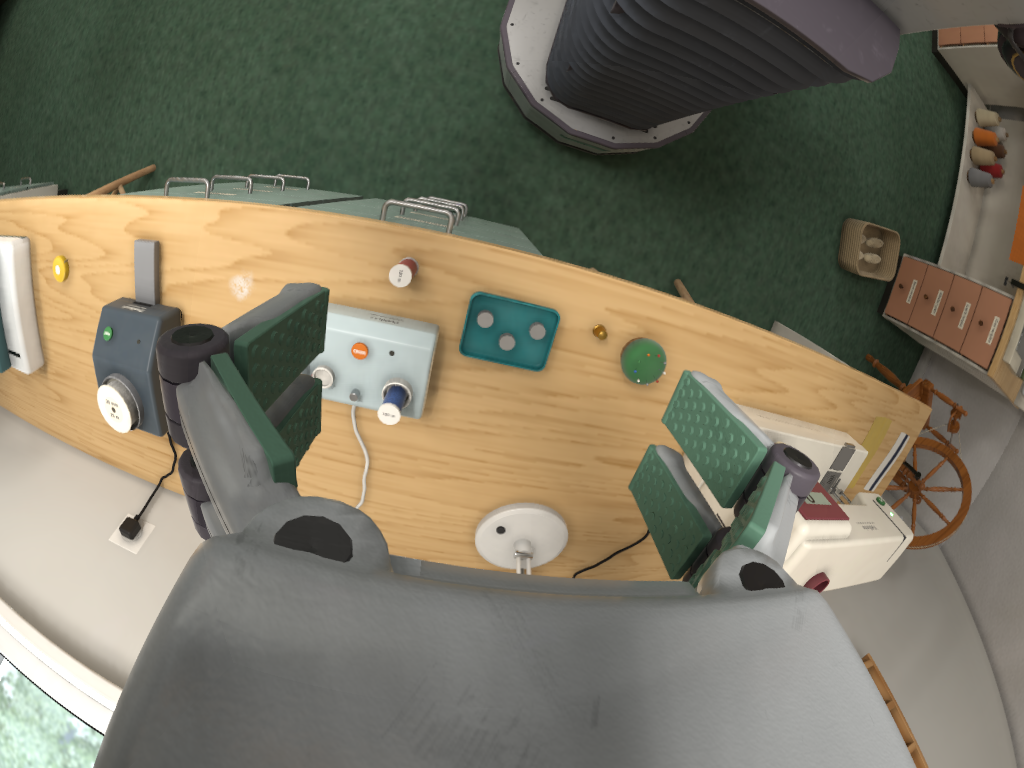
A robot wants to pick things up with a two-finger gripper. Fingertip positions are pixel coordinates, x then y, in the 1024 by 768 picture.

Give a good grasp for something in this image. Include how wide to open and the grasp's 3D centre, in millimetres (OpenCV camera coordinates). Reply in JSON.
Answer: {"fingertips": [[392, 257], [418, 283]], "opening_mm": 46, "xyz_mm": [-129, -137, 476]}

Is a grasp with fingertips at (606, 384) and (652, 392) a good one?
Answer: No

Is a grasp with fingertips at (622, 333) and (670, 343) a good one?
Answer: No

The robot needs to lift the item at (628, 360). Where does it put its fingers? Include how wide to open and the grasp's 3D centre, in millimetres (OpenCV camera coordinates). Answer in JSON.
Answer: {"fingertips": [[618, 378], [664, 339]], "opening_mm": 85, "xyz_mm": [180, -35, 553]}

